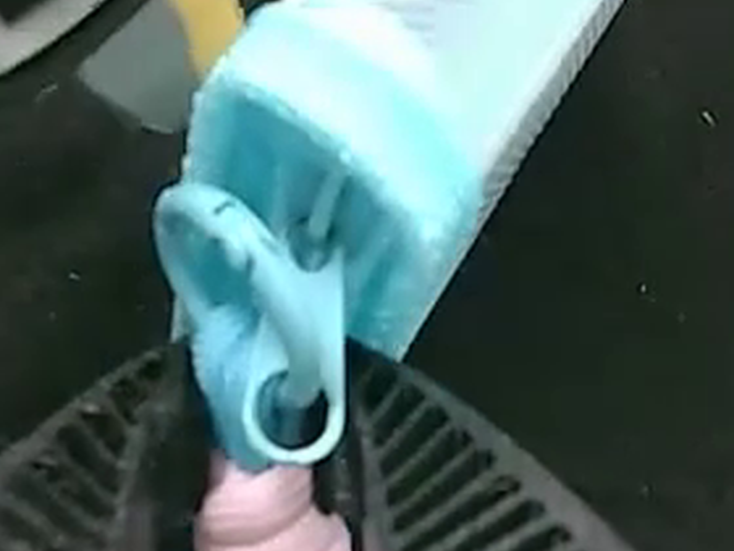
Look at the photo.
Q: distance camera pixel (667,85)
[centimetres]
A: About 31.2 centimetres from the camera.
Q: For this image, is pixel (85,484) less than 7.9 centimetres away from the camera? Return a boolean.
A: false
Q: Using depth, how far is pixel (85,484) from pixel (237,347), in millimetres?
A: Close to 23 millimetres.
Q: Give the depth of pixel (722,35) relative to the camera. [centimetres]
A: Maybe 32.8 centimetres.
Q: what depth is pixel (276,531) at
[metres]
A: It's roughly 0.126 metres from the lens.
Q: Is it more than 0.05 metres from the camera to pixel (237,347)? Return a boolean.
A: true
